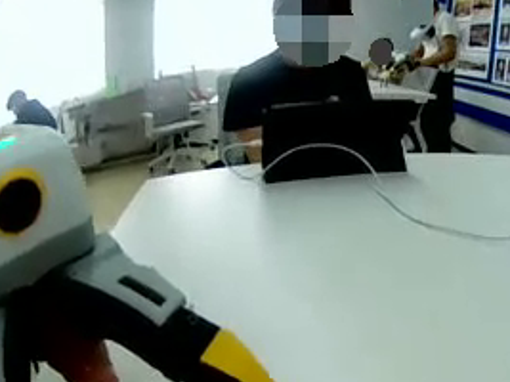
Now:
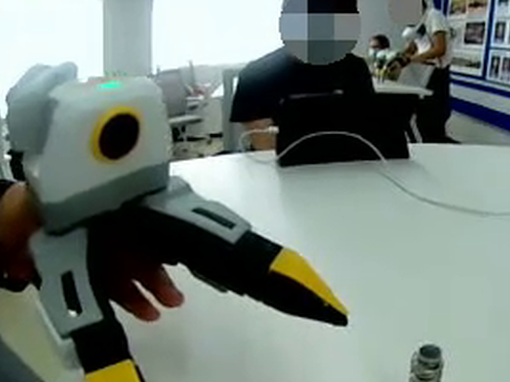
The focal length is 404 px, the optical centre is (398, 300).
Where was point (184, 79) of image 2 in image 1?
[186, 84]
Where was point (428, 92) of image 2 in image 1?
[432, 96]
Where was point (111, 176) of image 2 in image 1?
[15, 253]
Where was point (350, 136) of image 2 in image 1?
[339, 149]
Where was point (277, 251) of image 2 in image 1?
[213, 333]
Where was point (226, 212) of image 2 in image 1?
[157, 283]
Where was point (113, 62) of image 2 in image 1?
[114, 66]
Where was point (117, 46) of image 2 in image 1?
[118, 51]
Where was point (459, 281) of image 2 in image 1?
[454, 329]
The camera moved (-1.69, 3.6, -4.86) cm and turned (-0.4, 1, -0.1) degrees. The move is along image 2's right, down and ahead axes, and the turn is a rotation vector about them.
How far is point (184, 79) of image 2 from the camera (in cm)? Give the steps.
Match in image 1: (186, 84)
Lens distortion: too large to triangulate
Depth ≈ 344.6 cm
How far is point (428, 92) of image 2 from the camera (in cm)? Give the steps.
Match in image 1: (432, 96)
Lens distortion: too large to triangulate
Depth ≈ 210.8 cm
